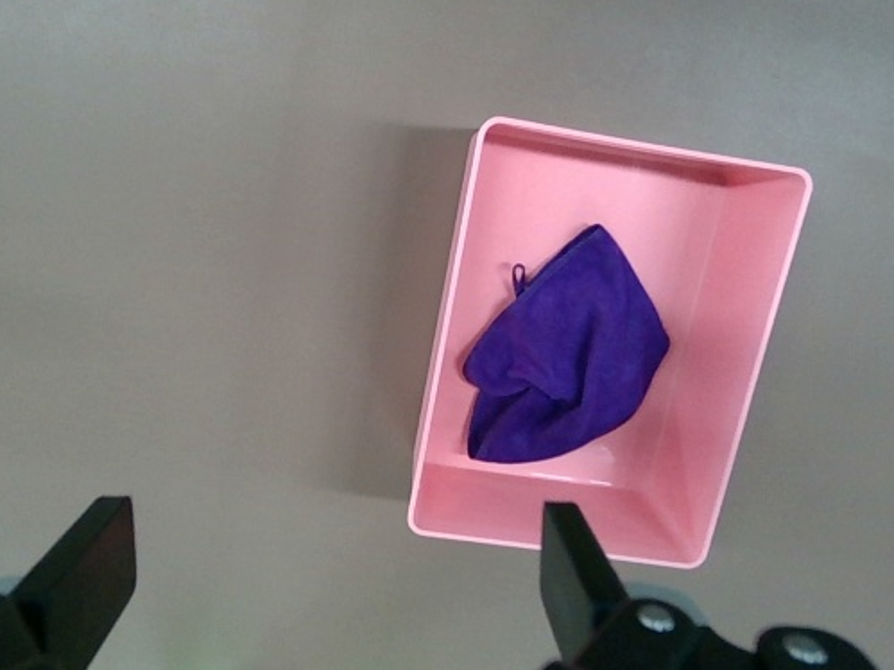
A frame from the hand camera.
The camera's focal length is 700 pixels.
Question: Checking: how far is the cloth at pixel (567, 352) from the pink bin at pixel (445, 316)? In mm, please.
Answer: about 131 mm

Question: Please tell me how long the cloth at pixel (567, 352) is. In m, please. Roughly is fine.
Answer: about 0.20 m

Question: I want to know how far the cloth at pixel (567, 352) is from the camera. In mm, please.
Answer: about 583 mm

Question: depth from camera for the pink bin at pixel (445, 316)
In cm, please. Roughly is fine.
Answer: about 52 cm

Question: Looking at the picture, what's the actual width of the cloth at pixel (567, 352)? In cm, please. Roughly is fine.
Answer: about 14 cm

